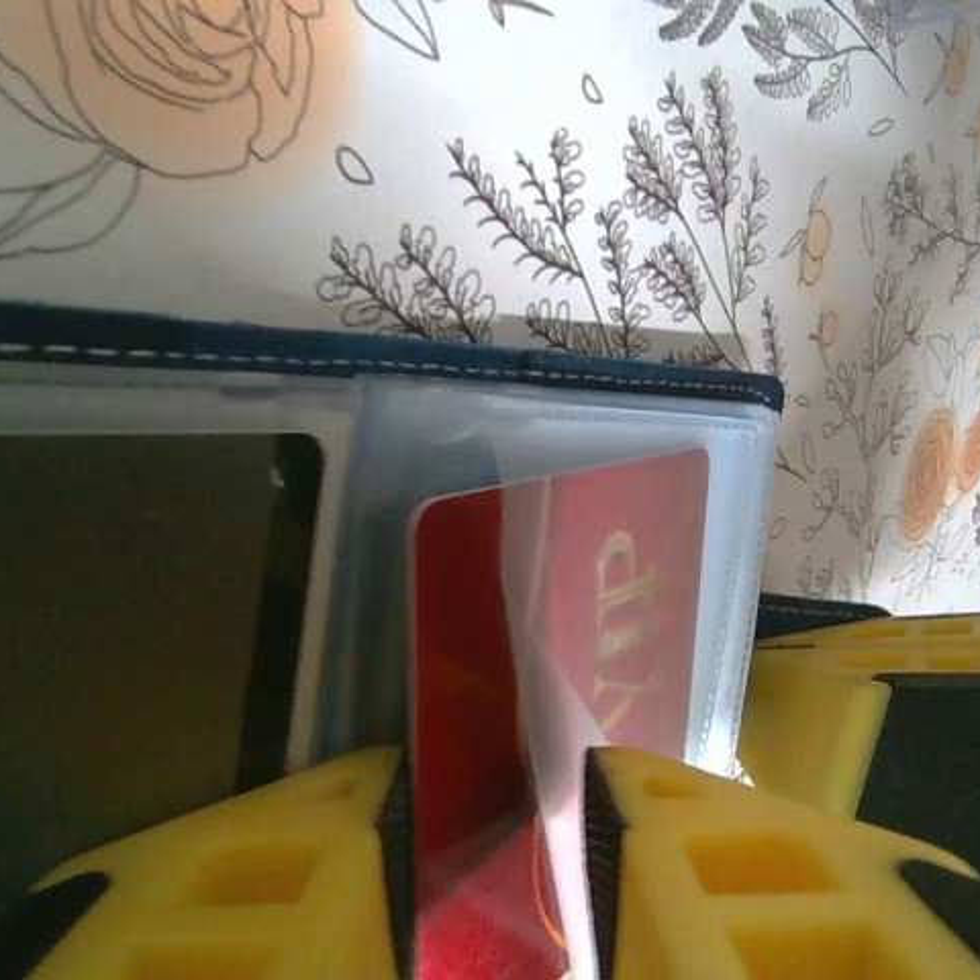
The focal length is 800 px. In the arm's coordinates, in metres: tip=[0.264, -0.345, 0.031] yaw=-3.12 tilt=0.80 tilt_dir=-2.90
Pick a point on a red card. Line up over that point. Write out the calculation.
Red card: at (531, 676)
Where the gripper would land: (502, 782)
Gap right in the image ≈ 0.003 m
Gap up in the image ≈ 0.014 m
Image right, in the arm's axes = (cos(yaw), sin(yaw)) = (cos(-3.12), sin(-3.12)) = (-1.000, -0.022)
Image up, in the arm's axes = (-sin(yaw), cos(yaw)) = (0.022, -1.000)
Move = gap right × image right + gap up × image up = 0.003 × (-1.000, -0.022) + 0.014 × (0.022, -1.000) = (-0.003, -0.014) m
New position = tip + move = (0.264, -0.345) + (-0.003, -0.014) = (0.261, -0.359) m
Distance to move = √((-0.003)² + (-0.014)²) = 0.014 m
Lined up already (within 0.02 m)? 0.014 < 0.02, so yes
